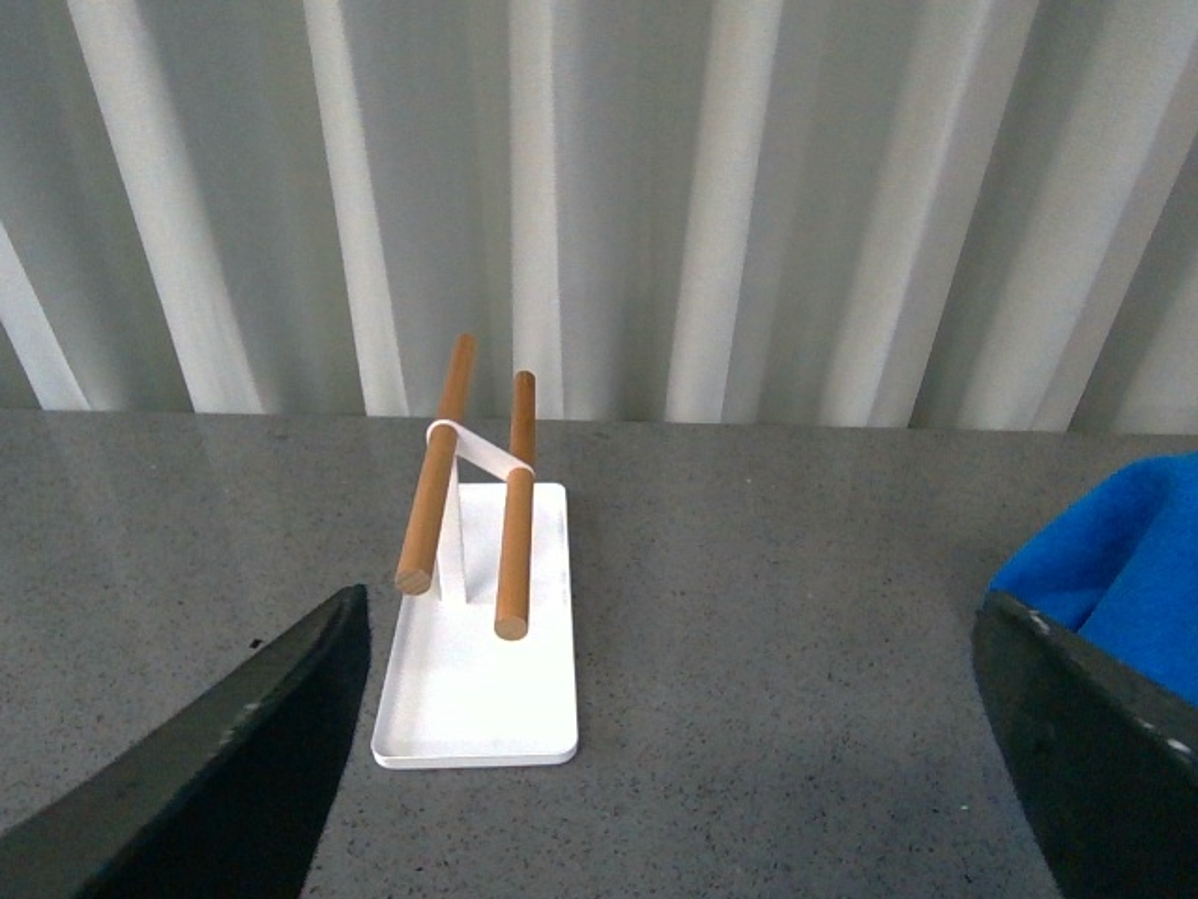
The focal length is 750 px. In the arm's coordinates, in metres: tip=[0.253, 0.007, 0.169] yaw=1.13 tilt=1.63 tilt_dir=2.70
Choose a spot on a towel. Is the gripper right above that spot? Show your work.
Towel: at (1109, 570)
Where the gripper would land: below the picture
Error right in the picture ~ 0.269 m
Error up in the picture ~ 0.246 m
Picture right, in the arm's axes = (cos(yaw), sin(yaw)) = (cos(1.13), sin(1.13)) = (0.427, 0.904)
Picture up, in the arm's axes = (-sin(yaw), cos(yaw)) = (-0.904, 0.427)
Move = error right * picture right + error up * picture up = 0.269 * (0.427, 0.904) + 0.246 * (-0.904, 0.427) = (-0.108, 0.348) m
Target = tip + move = (0.253, 0.007) + (-0.108, 0.348) = (0.145, 0.355) m
Length of the move = sqrt((-0.108)**2 + 0.348**2) = 0.364 m
Lined up (within 0.02 m)? 0.364 >= 0.02, so no
